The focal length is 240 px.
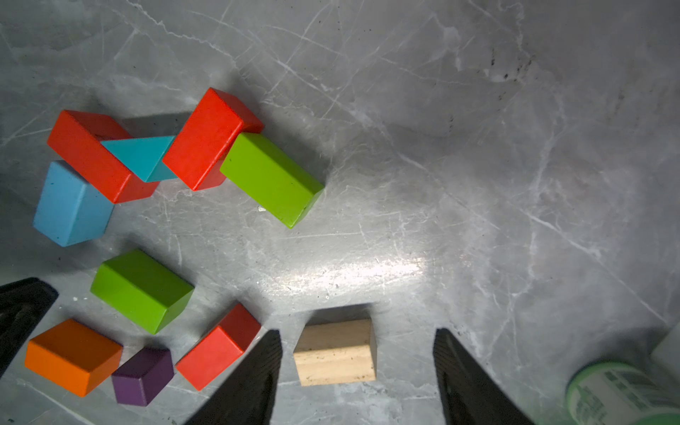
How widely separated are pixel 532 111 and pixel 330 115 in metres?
0.14

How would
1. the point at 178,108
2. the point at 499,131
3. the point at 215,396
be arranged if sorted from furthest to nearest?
the point at 178,108, the point at 499,131, the point at 215,396

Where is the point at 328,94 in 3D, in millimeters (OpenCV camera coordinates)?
(-12, -76, 170)

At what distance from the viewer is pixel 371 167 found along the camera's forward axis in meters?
0.18

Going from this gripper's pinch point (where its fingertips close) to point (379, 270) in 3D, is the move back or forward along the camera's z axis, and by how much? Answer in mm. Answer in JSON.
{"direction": "forward", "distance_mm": 97}

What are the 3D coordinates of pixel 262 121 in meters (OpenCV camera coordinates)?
(-0.063, -0.061, 0.178)

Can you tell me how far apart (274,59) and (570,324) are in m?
0.29

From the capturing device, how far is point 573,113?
15.6cm

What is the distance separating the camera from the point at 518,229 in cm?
17.4

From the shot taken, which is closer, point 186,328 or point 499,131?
point 499,131

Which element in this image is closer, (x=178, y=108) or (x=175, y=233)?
(x=178, y=108)

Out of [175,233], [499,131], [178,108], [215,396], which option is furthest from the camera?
[175,233]

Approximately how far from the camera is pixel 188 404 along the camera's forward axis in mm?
243

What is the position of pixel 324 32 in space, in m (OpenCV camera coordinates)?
(-0.015, -0.112, 0.162)

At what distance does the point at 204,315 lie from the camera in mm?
219

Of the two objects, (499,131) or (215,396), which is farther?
(499,131)

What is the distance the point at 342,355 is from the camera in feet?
0.58

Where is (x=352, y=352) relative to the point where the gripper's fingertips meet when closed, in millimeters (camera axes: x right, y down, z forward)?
(4, 49, 81)

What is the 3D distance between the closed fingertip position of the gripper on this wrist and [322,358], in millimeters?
103

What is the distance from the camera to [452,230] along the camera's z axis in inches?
7.05

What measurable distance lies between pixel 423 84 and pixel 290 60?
9.4cm

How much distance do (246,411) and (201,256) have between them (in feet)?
0.52

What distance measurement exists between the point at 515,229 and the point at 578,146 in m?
0.06

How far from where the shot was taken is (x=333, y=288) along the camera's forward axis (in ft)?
0.66

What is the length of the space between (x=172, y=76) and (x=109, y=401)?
1.046 ft

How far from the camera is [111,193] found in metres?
0.17

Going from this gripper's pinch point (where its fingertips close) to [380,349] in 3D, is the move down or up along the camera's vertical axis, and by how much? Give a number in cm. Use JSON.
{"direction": "down", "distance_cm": 6.3}
